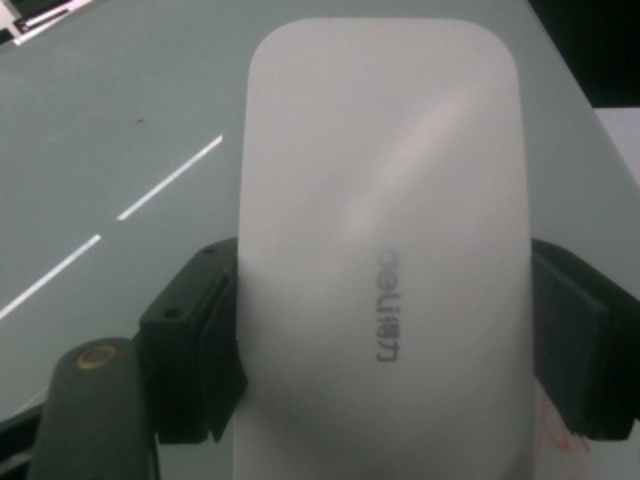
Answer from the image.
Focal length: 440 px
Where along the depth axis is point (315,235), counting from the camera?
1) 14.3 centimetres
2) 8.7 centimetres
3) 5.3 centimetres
2
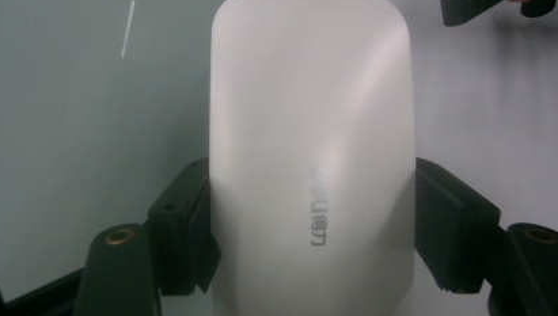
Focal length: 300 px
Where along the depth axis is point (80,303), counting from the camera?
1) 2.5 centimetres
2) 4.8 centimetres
2
